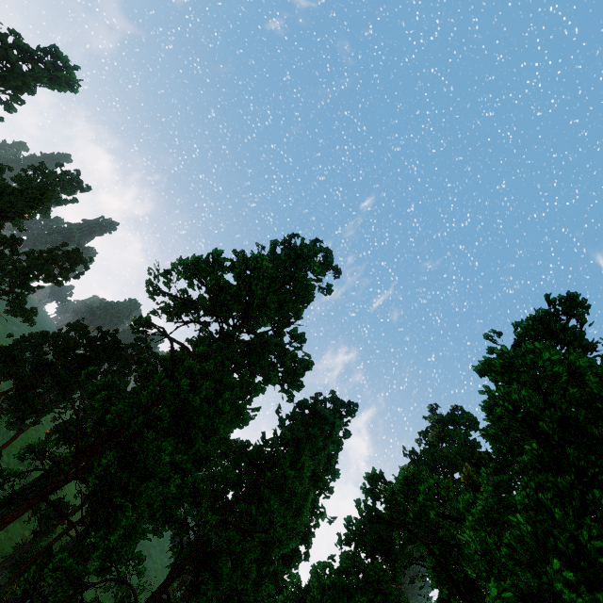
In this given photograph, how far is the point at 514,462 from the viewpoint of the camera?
144 ft

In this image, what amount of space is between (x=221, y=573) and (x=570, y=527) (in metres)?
19.7

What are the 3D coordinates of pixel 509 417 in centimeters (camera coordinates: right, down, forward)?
(776, 434, 1126)

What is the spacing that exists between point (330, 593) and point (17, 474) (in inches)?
678

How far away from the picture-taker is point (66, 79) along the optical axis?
7131cm

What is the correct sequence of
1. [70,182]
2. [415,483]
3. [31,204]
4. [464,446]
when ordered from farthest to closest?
[70,182] → [31,204] → [464,446] → [415,483]

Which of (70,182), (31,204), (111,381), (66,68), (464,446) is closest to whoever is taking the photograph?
(111,381)

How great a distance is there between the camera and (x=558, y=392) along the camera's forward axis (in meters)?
14.1

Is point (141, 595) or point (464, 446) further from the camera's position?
point (141, 595)

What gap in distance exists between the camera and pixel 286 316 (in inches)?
1253

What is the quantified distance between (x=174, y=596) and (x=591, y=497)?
51.4 metres

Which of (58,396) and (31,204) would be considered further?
(31,204)

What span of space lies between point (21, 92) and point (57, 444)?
2916 inches

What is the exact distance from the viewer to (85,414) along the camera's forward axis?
116 feet

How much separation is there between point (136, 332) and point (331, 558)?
89.0ft

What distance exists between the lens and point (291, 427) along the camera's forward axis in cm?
2459

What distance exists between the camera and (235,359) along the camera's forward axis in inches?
999

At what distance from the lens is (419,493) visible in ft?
45.1

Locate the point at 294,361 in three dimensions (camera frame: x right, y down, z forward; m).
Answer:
(-0.72, 6.11, 30.78)

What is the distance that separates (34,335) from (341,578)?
170ft

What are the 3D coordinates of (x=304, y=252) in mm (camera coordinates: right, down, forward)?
(416, -6240, 38031)

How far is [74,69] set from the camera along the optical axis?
72312 mm
